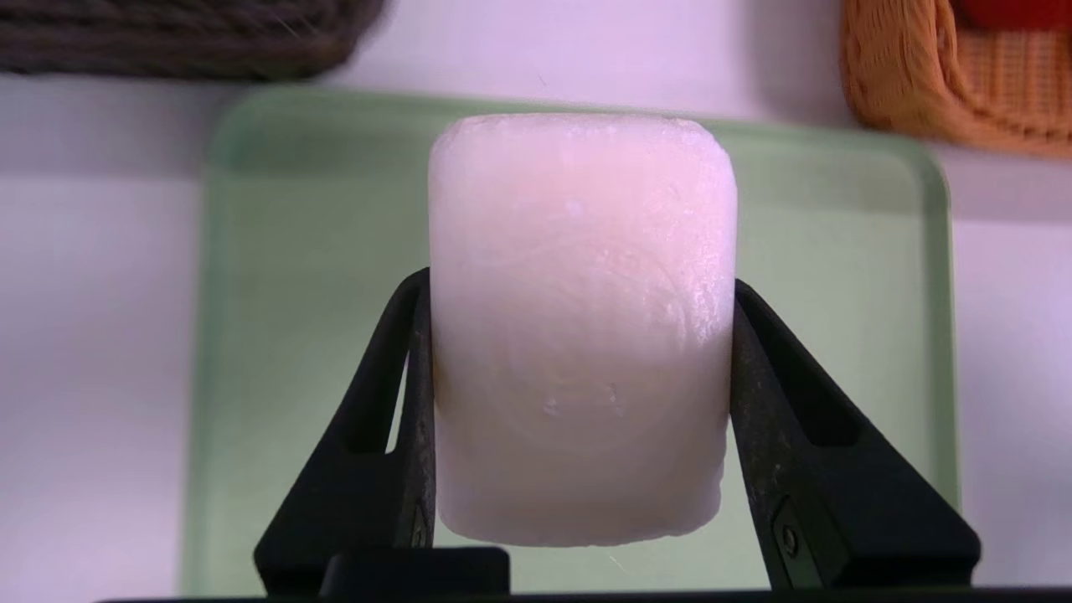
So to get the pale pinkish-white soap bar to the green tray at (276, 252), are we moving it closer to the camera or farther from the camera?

Farther.

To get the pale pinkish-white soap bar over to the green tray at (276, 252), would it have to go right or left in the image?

Left.

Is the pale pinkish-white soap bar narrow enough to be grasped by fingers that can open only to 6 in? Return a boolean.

True

